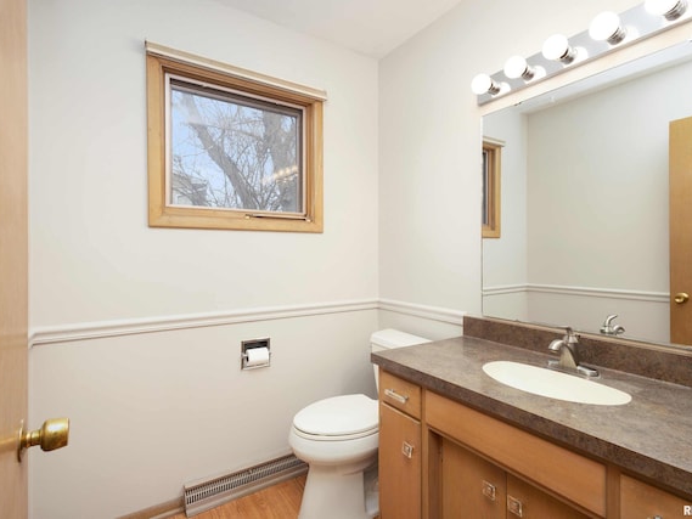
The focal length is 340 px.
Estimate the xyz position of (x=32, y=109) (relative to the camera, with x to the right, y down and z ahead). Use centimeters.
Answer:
(-125, -60, 130)

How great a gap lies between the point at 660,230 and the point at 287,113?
184 centimetres

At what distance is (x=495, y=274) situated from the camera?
165 cm

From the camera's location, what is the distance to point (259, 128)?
6.42 feet

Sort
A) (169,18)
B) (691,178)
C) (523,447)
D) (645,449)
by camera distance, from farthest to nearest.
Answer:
(169,18) → (691,178) → (523,447) → (645,449)

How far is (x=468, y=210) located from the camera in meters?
1.76

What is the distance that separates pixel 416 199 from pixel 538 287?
2.71 feet

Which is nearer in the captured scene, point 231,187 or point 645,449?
point 645,449

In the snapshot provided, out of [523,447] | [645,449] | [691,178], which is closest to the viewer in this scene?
[645,449]

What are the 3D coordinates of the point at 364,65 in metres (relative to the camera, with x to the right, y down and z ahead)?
(0.12, -1.28, 2.22)

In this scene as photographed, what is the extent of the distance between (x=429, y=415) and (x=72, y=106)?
1.88m

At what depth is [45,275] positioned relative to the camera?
1342mm

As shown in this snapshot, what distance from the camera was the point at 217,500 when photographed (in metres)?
1.68

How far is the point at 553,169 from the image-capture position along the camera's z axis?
1.44 meters

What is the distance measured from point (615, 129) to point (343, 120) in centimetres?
139

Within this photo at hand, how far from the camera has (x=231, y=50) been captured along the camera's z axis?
1.74 m

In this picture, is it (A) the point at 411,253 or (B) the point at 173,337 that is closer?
(B) the point at 173,337

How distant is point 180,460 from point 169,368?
46 cm

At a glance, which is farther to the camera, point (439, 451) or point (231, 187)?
point (231, 187)

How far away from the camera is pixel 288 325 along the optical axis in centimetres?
195

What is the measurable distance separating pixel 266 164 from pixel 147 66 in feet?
2.36

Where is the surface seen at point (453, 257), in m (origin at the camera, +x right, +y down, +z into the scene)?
(0.57, -0.01, 1.84)

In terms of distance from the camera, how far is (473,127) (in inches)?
67.6
